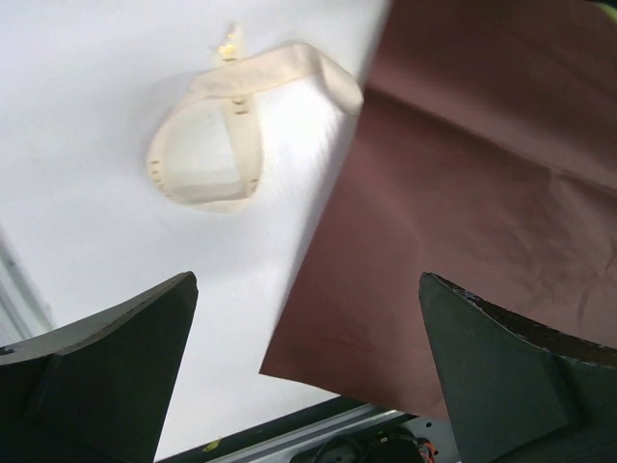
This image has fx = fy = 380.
Depth check: is the point at [472, 324] in front of the point at [442, 364] from the camera's point of view?
Answer: yes
is the point at [21, 279] further away than 700mm from cam
Answer: no
Tell me the distance between the point at [252, 143] and the point at [542, 359]. Use millimetres.
Answer: ~256mm
